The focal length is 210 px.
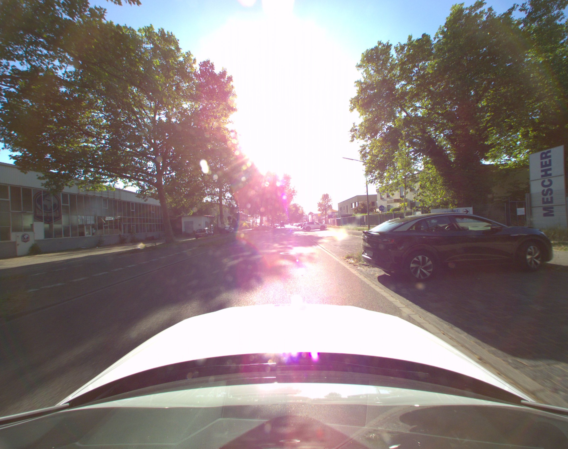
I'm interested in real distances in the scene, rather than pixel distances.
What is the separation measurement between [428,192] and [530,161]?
11.1m

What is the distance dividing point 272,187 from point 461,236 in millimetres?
46421

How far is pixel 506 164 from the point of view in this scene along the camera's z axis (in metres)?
20.9

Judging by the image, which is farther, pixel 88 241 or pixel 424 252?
pixel 88 241

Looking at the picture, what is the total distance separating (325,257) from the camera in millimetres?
9682

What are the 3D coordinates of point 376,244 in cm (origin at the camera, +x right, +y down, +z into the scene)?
(234, 57, 565)

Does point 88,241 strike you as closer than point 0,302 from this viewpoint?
No

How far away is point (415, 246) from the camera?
16.7 feet

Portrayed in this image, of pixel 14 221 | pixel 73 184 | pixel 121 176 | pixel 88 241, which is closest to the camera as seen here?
pixel 121 176

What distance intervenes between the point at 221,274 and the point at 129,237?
34196mm

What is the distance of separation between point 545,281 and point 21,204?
33849 mm

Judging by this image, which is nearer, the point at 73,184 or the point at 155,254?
the point at 155,254

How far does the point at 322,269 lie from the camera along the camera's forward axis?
706 centimetres

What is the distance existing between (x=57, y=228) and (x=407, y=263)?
32677 millimetres

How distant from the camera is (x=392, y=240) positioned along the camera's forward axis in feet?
17.2

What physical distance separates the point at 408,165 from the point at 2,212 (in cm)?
3114

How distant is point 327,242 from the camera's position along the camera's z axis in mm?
16404

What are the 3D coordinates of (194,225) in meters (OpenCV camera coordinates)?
(-18.01, 0.48, 40.80)

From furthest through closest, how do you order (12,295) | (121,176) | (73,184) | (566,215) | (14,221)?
(14,221)
(73,184)
(121,176)
(566,215)
(12,295)

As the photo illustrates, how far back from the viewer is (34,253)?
20351 mm

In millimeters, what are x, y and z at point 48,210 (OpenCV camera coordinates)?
(-24793, -1259, 21955)

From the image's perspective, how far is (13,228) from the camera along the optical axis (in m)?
19.1

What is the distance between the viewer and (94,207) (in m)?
27.3
